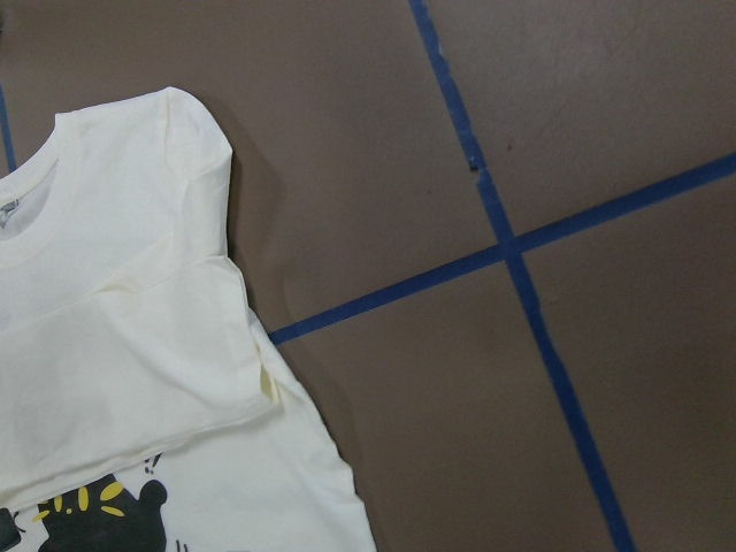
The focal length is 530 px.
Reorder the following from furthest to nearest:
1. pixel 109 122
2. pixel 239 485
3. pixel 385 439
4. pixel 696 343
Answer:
pixel 109 122 → pixel 239 485 → pixel 385 439 → pixel 696 343

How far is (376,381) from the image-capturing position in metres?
0.34

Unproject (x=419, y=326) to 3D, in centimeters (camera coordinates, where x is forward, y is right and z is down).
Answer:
(33.0, 3.1, 3.2)

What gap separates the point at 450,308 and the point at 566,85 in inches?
5.75

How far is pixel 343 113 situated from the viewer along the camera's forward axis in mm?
363

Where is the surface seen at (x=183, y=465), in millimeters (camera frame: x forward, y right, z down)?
(390, -137, 140)

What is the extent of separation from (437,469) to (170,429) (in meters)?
0.20

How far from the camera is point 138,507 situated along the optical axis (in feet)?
1.33

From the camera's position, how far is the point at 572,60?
30.7 cm

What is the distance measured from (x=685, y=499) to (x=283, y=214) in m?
0.29

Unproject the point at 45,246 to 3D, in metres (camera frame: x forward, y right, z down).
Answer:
(0.468, -0.286, -0.024)

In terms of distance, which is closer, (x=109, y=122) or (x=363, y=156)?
(x=363, y=156)

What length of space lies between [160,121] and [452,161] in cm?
24.6

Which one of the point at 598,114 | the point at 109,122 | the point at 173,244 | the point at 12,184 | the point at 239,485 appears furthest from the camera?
the point at 12,184

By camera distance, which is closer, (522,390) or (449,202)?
(522,390)

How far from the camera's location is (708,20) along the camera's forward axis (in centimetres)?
28.1

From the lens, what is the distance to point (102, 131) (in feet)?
1.48

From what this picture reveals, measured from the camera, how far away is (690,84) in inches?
11.09

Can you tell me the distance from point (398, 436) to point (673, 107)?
24.3 cm

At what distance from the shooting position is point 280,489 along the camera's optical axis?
14.00 inches

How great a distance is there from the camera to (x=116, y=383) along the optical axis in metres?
0.42

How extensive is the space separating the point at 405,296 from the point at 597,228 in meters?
0.12
